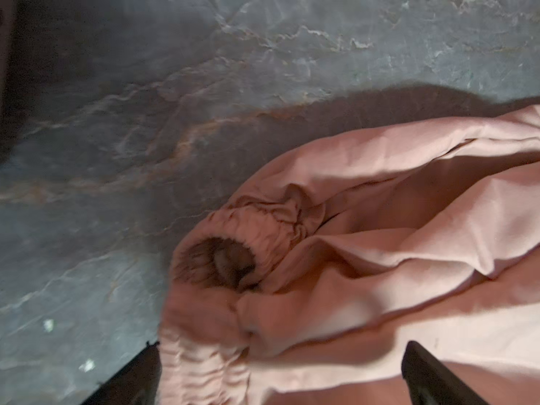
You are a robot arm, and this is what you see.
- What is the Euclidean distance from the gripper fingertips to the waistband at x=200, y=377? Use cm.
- 3.9 centimeters
